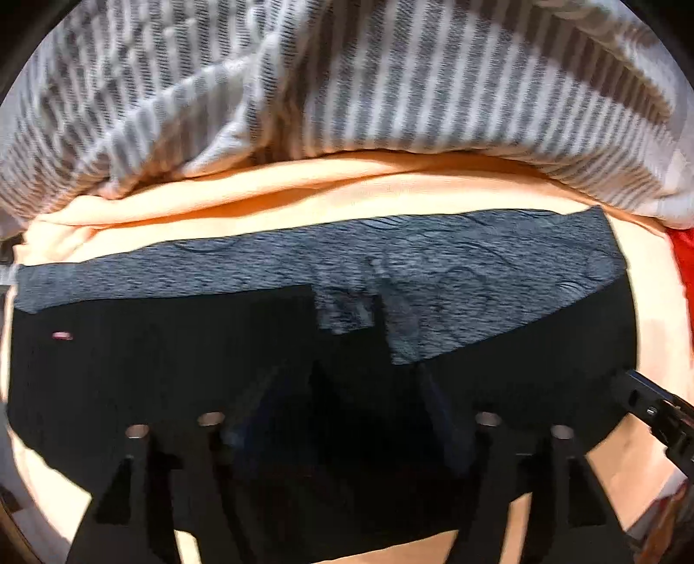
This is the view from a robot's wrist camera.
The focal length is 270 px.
[request] Please tell me the depth of the pants at (173, 368) as seen from the camera.
[reply] 5.1 in.
[request] Please tell me the depth of point (201, 319) as seen from the camera.
[reply] 5.5 in.
[request] Please tell me the depth of point (509, 394) as seen from the camera.
[reply] 5.1 in.
[request] Please tell me the depth of point (319, 353) as seen from the camera.
[reply] 5.3 in.
[request] Please tell me the depth of point (211, 391) as seen from the camera.
[reply] 5.0 in.
[request] Please tell me the depth of point (427, 359) as seen from the camera.
[reply] 5.3 in.
